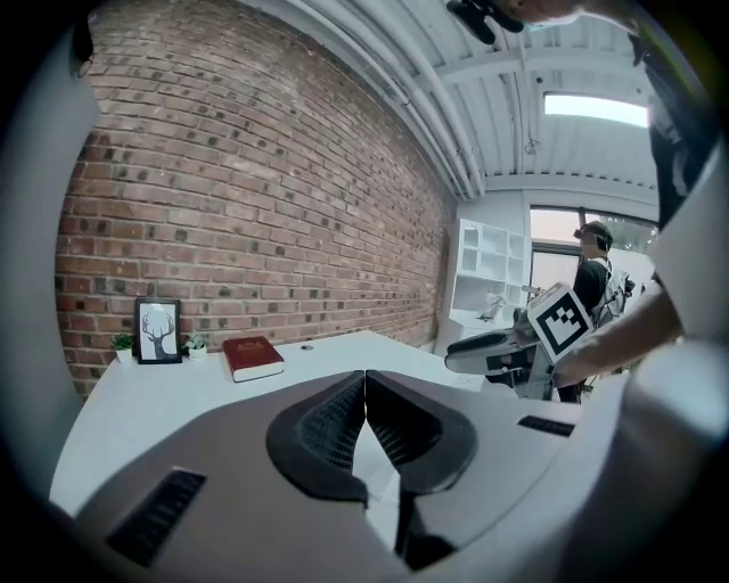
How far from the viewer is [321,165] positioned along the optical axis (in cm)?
70.9

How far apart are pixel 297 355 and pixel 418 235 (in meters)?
1.407

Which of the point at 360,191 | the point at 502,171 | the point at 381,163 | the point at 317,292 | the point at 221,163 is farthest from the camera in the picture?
the point at 502,171

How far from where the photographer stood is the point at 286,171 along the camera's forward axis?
1.959ft

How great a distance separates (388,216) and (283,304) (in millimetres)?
901

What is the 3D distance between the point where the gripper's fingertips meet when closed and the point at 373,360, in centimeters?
62.9

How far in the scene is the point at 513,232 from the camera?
168.8 centimetres

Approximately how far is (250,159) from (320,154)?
34.5 cm

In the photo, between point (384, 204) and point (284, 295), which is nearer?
point (284, 295)

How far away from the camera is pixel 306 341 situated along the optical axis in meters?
0.805

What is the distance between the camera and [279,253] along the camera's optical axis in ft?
2.133

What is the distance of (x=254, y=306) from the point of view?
0.606m

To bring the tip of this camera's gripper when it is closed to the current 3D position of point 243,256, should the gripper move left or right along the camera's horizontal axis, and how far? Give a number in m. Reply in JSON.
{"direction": "left", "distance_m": 0.442}

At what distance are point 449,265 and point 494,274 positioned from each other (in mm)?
600

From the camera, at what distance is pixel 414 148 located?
1.297 metres

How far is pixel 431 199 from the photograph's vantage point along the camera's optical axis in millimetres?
1648

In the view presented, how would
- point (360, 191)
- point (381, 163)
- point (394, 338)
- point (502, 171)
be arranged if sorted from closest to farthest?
point (360, 191), point (381, 163), point (394, 338), point (502, 171)

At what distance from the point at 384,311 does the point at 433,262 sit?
1.007 m

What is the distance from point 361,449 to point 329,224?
0.852 meters

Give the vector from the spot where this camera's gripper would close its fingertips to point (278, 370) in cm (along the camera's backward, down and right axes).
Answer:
(-37.2, 19.5, -27.1)

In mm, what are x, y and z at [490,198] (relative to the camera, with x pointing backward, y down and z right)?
(-2128, -1446, 1983)

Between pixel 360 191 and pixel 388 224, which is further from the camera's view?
pixel 388 224

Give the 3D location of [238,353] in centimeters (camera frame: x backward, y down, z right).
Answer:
(-46.8, 20.0, -39.9)

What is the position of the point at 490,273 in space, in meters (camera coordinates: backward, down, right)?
(-1.860, -0.221, 1.592)

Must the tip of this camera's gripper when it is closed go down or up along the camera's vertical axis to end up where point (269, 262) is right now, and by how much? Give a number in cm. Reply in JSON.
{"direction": "up", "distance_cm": 16.8}

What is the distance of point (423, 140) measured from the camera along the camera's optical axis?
1326mm
